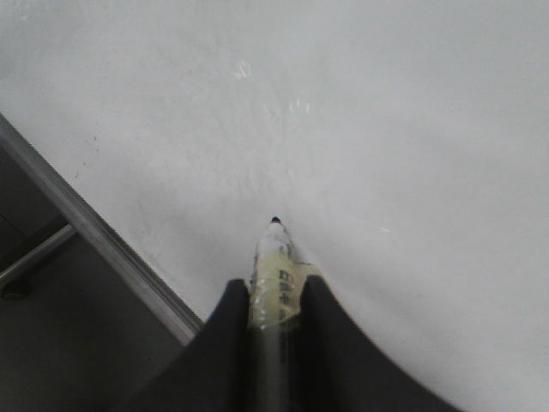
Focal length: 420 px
I want the one farther from the camera, the point at column 437, row 61 or the point at column 9, row 110.
The point at column 9, row 110 is the more distant one.

I want the one farther from the camera, the point at column 489, row 393 or the point at column 302, row 276.
The point at column 302, row 276 is the more distant one.

I want the one farther from the camera, the point at column 87, row 387 or the point at column 45, row 20.
The point at column 87, row 387 is the more distant one.

I want to know how far the point at column 302, row 276 is from the point at column 87, row 387.
It comes to 107.8 cm.

Estimate the distance between the camera and the point at column 84, row 366.
That's 108.4 cm.

Please give distance of the point at column 437, row 61 from the point at column 45, row 20.
roughly 26.5 cm

